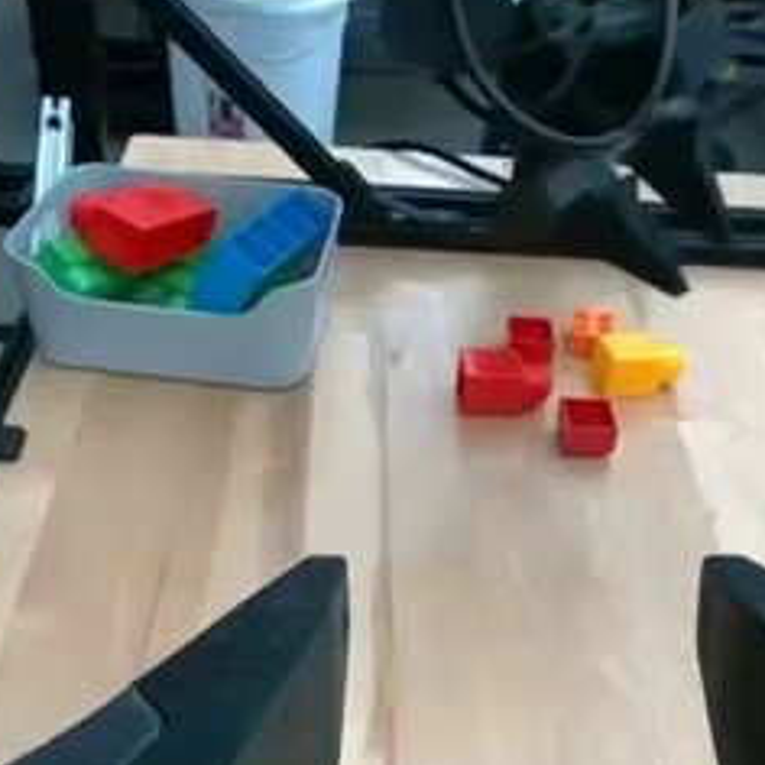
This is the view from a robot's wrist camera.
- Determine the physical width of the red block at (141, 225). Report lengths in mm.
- About 86 mm.
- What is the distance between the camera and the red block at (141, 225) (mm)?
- About 650 mm.
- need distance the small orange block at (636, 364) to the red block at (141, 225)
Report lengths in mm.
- About 326 mm.
